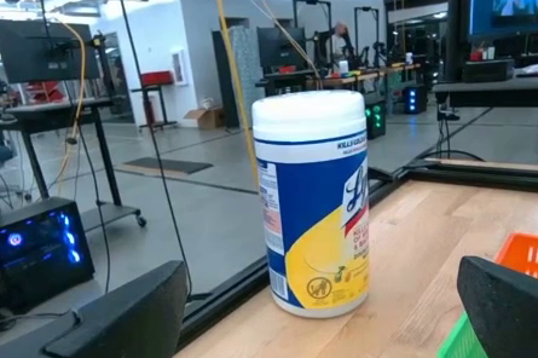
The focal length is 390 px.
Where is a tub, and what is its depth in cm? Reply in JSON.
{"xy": [310, 200], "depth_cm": 32.8}
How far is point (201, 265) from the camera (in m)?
1.959
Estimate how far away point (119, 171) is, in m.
3.936
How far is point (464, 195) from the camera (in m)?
0.672
